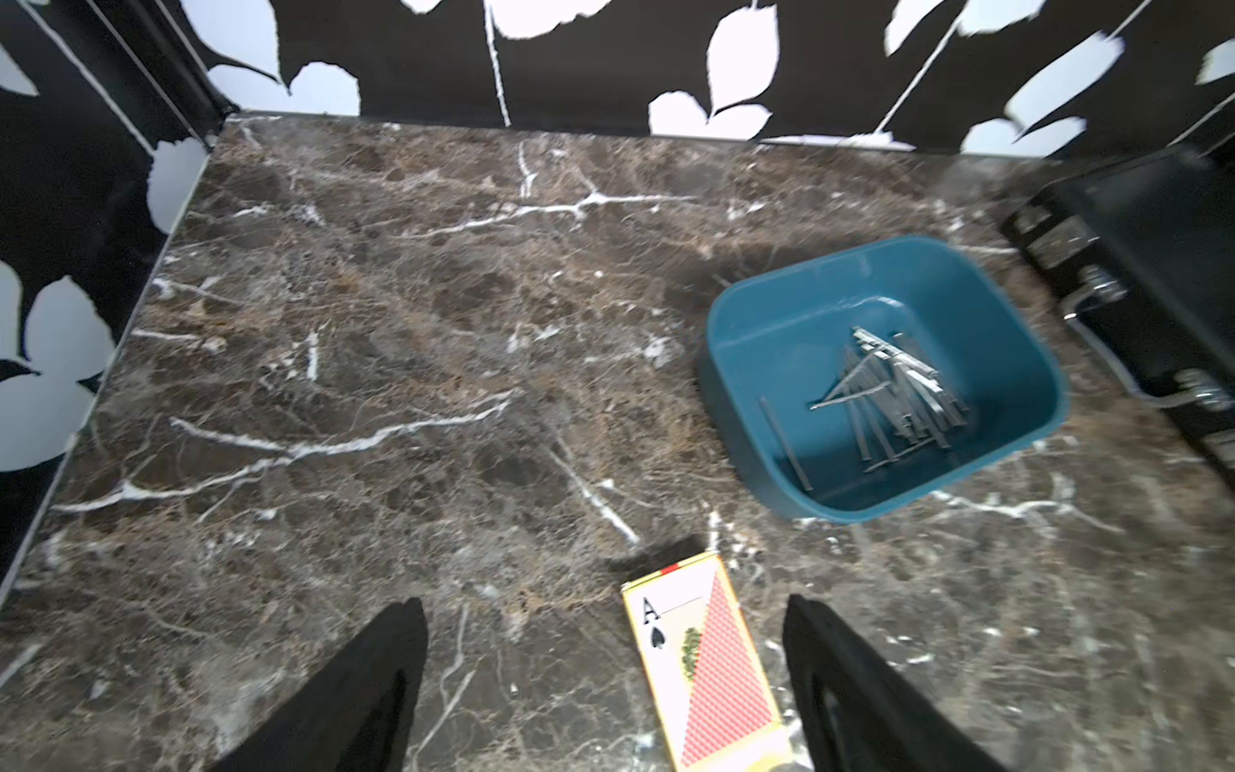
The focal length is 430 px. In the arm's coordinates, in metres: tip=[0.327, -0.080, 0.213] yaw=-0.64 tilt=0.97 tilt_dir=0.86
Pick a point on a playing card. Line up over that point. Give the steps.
Playing card: pixel (702, 661)
Spot straight below the gripper: (575, 622)
Gap right in the picture ≈ 0.074 m
Gap up in the picture ≈ -0.019 m
Picture right, in the arm's axes = (cos(yaw), sin(yaw)) = (cos(-0.64), sin(-0.64)) = (0.802, -0.597)
Picture up, in the arm's axes = (-sin(yaw), cos(yaw)) = (0.597, 0.802)
Move = gap right · picture right + gap up · picture up = 0.074 · (0.802, -0.597) + (-0.019) · (0.597, 0.802) = (0.048, -0.059) m
New position = tip + move = (0.327, -0.080) + (0.048, -0.059) = (0.375, -0.139) m
Length of the move = √(0.048² + (-0.059)²) = 0.076 m
Lined up to begin with (within 0.02 m)? 0.076 ≥ 0.02, so no
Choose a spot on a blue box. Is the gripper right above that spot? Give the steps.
Blue box: pixel (718, 401)
Spot straight below the gripper: (575, 622)
Gap right in the picture ≈ 0.094 m
Gap up in the picture ≈ 0.127 m
Picture right, in the arm's axes = (cos(yaw), sin(yaw)) = (cos(-0.64), sin(-0.64)) = (0.802, -0.597)
Picture up, in the arm's axes = (-sin(yaw), cos(yaw)) = (0.597, 0.802)
Move = gap right · picture right + gap up · picture up = 0.094 · (0.802, -0.597) + 0.127 · (0.597, 0.802) = (0.151, 0.046) m
New position = tip + move = (0.327, -0.080) + (0.151, 0.046) = (0.478, -0.034) m
Length of the move = √(0.151² + 0.046²) = 0.158 m
Lined up (within 0.02 m)? 0.158 ≥ 0.02, so no
